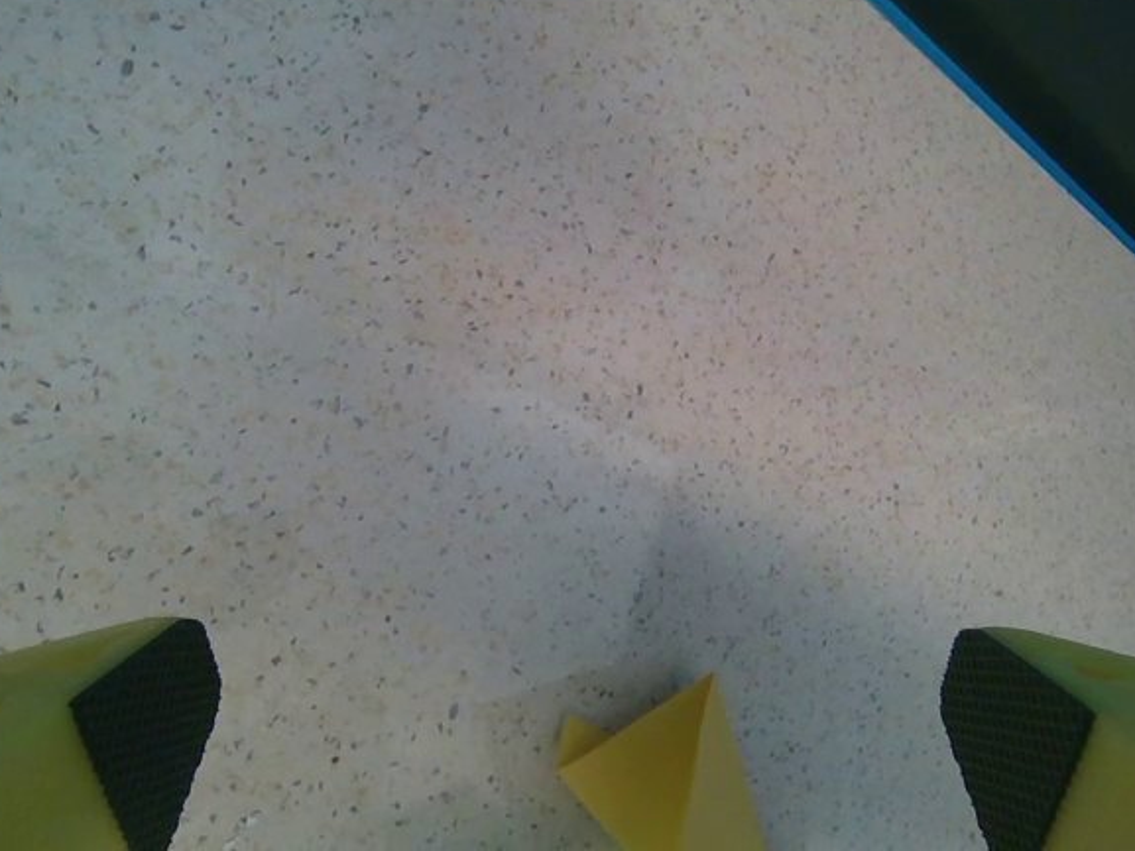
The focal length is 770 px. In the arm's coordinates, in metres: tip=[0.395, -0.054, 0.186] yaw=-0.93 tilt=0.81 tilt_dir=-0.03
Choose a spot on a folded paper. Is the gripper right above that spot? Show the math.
Folded paper: pixel (671, 777)
Going straight down, the gripper lands at: (277, 550)
Error right in the picture ≈ 0.128 m
Error up in the picture ≈ -0.082 m
Picture right, in the arm's axes = (cos(yaw), sin(yaw)) = (cos(-0.93), sin(-0.93)) = (0.598, -0.802)
Picture up, in the arm's axes = (-sin(yaw), cos(yaw)) = (0.802, 0.598)
Move = error right × picture right + error up × picture up = 0.128 × (0.598, -0.802) + (-0.082) × (0.802, 0.598) = (0.011, -0.152) m
Goal = tip + move = (0.395, -0.054) + (0.011, -0.152) = (0.406, -0.206) m
Length of the move = √(0.011² + (-0.152)²) = 0.152 m
Lined up (within 0.02 m)? 0.152 ≥ 0.02, so no
